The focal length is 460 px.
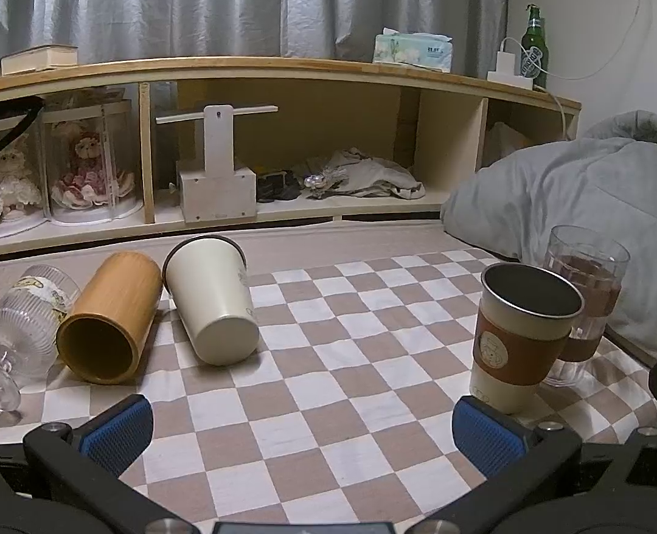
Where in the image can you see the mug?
(586, 299)

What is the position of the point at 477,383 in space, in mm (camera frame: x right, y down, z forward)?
(122, 93, 348)

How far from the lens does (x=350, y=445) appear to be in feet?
1.007

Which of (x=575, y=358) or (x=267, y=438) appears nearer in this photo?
(x=267, y=438)

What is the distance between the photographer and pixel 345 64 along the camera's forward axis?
2.539 ft

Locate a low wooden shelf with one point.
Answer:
(242,141)

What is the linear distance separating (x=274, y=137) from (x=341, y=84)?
0.702ft

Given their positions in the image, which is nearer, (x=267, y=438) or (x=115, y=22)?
(x=267, y=438)

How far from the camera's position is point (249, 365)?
379 millimetres

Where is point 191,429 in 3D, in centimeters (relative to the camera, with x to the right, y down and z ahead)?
(-9.9, 11.7, 30.4)

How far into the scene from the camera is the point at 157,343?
396 mm

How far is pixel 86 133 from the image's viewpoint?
2.407 feet

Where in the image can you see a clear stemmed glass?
(20,329)

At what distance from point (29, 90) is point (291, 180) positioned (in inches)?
21.53

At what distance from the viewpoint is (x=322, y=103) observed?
3.444 feet

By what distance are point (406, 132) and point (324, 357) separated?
91.8 cm

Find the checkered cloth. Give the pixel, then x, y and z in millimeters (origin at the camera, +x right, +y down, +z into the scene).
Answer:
(303, 385), at (-20, 97, 364)

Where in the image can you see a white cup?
(213, 299)

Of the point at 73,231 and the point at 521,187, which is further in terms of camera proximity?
the point at 521,187

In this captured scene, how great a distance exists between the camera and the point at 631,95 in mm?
886

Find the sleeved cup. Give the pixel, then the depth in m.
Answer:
[522,336], 0.298 m

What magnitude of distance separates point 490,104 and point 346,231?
27.86 inches

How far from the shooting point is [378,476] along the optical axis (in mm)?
281
